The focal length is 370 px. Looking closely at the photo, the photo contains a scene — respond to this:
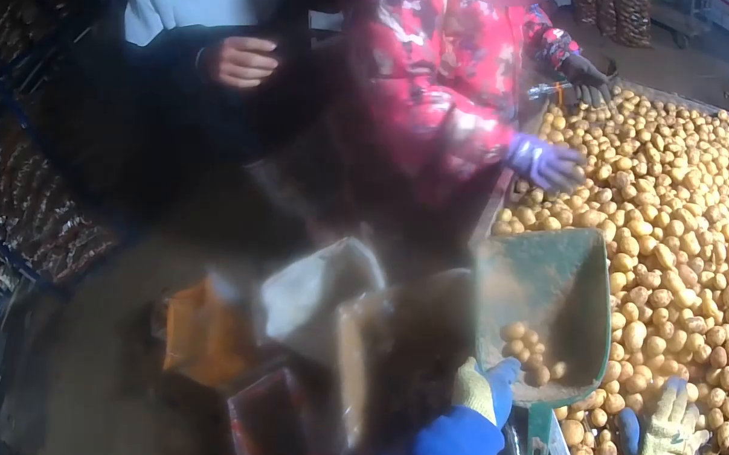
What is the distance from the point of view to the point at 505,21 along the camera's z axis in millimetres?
631

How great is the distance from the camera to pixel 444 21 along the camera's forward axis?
0.598 m

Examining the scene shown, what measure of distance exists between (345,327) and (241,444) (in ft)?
1.311

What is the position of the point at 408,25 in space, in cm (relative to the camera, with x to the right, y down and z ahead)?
(6.4, -33.9, 55.1)

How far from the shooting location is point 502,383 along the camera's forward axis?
1.295 feet

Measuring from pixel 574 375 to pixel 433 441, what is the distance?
0.683ft

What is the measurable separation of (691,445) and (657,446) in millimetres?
67

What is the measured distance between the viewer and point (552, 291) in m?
0.466

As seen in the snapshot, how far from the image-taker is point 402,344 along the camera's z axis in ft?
2.231

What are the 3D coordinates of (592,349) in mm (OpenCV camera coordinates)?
(286, 149, 386)

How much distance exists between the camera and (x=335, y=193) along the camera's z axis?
4.239ft

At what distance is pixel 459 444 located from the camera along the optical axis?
34.5cm

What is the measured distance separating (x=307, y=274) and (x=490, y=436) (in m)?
0.635

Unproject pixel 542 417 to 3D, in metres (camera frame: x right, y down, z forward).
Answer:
(0.214, 0.229, 0.371)

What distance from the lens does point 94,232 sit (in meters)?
2.405

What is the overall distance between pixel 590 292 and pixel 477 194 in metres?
0.568

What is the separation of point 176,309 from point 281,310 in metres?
0.473

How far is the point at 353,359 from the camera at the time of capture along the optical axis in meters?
0.635
